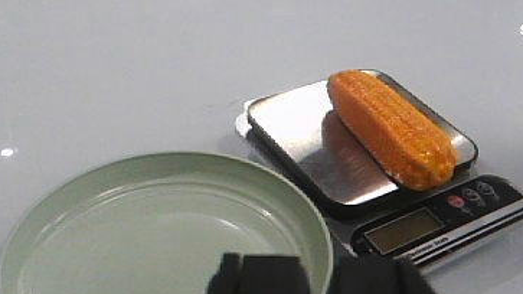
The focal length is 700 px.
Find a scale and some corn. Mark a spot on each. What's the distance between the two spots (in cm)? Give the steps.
Scale: at (428, 226), depth ≈ 47.4 cm
Corn: at (412, 150), depth ≈ 45.9 cm
Offset in the image plane ≈ 5.3 cm
Depth offset = 47.4 − 45.9 = 1.5 cm
Total distance = √(offset in the image plane² + depth offset²) = √(5.3² + 1.5²) = 5.5 cm
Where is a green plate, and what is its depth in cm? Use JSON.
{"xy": [108, 265], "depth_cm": 44.5}
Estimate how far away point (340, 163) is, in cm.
50.0
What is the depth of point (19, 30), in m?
0.700
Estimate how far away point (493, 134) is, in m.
0.613
